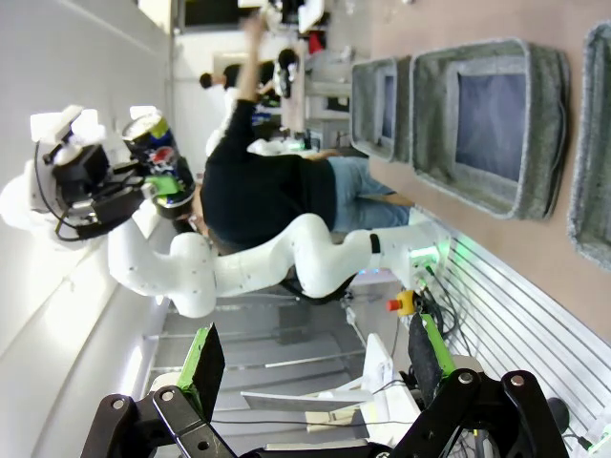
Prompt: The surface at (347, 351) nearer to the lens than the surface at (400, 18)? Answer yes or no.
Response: no

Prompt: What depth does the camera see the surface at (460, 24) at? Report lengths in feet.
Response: That's 1.6 feet.

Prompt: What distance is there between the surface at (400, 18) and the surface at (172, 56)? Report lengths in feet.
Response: They're about 18.3 feet apart.

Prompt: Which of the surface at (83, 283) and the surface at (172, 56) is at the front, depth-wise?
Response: That would be the surface at (83, 283).

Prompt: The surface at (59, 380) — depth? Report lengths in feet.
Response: Its depth is about 5.6 feet.

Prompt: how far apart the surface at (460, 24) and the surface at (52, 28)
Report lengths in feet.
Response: The distance is about 8.8 feet.

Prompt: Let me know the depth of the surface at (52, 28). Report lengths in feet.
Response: 5.6 feet.

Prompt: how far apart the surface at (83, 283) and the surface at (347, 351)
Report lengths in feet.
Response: That's roughly 9.9 feet.

